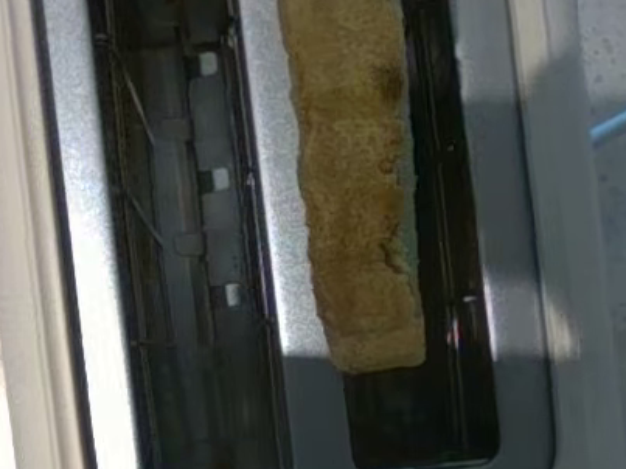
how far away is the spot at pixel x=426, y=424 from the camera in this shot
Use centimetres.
Roughly 21.1 centimetres

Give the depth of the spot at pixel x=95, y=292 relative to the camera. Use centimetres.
Roughly 20.1 centimetres

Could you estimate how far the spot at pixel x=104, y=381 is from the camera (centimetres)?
Roughly 19.9 centimetres

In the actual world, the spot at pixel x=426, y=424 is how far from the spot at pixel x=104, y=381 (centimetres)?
Roughly 6.8 centimetres

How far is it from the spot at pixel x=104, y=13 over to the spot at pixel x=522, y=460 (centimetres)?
Roughly 12.7 centimetres

